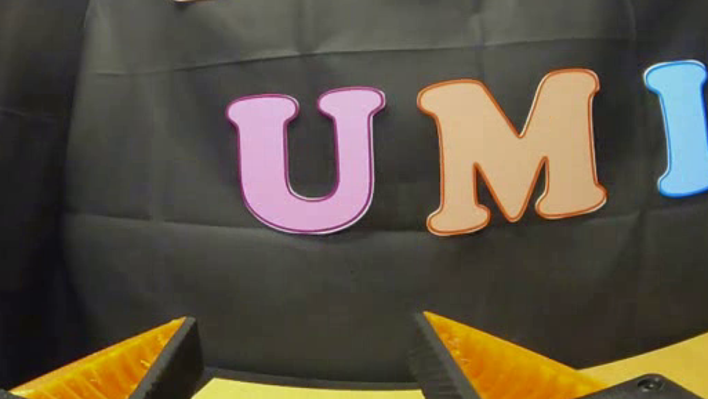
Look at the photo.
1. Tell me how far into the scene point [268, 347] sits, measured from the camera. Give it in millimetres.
approximately 776 mm
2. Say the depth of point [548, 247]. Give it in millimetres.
approximately 696 mm
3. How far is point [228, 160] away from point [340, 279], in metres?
approximately 0.321 m
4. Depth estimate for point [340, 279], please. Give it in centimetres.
approximately 75.1 cm
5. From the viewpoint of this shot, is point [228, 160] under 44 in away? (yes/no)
yes
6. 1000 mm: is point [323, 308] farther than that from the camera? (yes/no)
no
